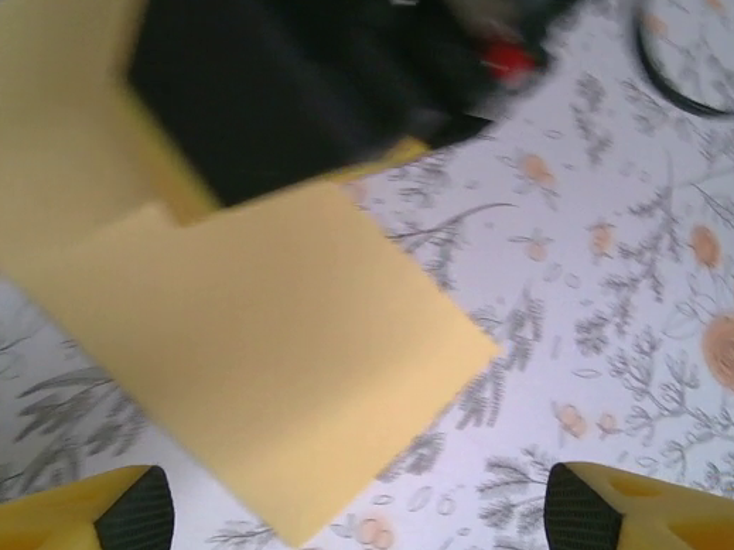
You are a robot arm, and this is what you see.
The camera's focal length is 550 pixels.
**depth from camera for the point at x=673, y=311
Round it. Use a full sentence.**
Relative to the camera, the point at x=673, y=311 sits at a depth of 27 cm.

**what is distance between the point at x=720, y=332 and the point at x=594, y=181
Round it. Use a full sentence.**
Measured point to point, the point at x=720, y=332 and the point at x=594, y=181 are 10 cm apart.

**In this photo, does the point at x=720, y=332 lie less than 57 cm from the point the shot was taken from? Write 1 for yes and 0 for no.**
1

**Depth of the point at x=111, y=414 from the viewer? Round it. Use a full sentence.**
From the lens, the point at x=111, y=414 is about 18 cm away.

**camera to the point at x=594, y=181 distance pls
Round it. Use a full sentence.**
The image puts the point at x=594, y=181 at a depth of 28 cm.

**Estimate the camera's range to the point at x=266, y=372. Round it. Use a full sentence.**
The image puts the point at x=266, y=372 at a depth of 19 cm.

